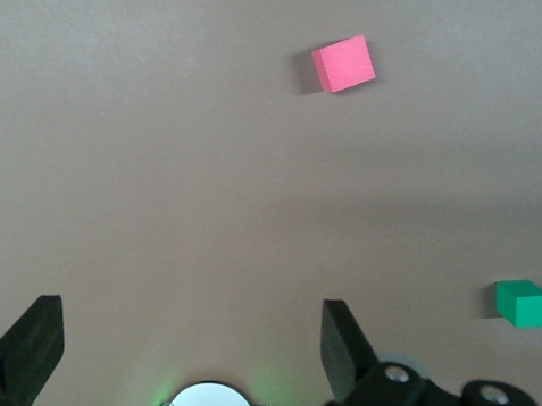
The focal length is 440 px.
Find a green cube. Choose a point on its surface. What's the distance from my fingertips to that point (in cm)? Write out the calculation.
Where the fingertips would meet: pixel (192, 324), depth ≈ 16.4 cm
Green cube: pixel (524, 303), depth ≈ 63.6 cm
Forward = object depth − fingertip depth = 63.6 − 16.4 = 47.2 cm
Right of the fingertips ≈ 45.3 cm
Down from the fingertips ≈ 15.0 cm
Distance = √(forward² + right² + down²) = √(47.2² + 45.3² + 15.0²) = 67.1 cm
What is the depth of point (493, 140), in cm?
64.3
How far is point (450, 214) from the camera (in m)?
0.67
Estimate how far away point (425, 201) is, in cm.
66.3
